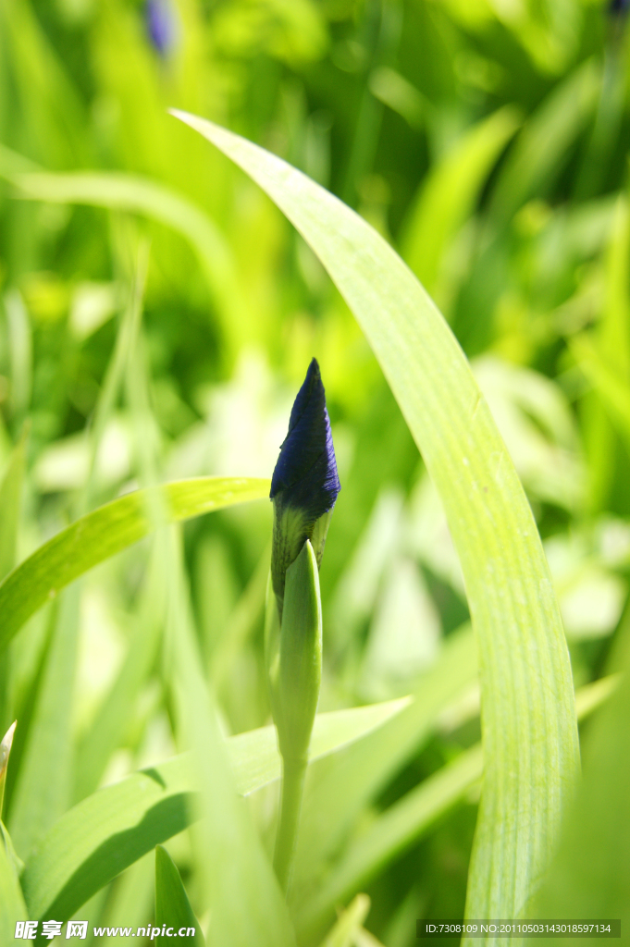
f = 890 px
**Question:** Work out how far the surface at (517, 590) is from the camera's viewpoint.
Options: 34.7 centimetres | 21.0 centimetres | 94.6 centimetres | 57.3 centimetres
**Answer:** 21.0 centimetres

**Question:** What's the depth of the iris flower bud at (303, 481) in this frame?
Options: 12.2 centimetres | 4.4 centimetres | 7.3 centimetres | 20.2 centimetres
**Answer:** 20.2 centimetres

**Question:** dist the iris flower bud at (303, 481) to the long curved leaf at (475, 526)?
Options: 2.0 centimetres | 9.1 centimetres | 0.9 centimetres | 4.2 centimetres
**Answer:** 4.2 centimetres

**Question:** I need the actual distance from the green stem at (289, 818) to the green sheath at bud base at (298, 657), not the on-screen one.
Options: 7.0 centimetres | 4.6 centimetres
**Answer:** 4.6 centimetres

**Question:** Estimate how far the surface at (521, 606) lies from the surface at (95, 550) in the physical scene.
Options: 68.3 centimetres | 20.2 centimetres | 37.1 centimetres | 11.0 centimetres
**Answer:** 11.0 centimetres

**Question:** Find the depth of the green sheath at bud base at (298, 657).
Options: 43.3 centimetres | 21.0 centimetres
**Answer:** 21.0 centimetres

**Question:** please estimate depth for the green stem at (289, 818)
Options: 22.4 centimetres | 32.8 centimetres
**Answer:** 22.4 centimetres

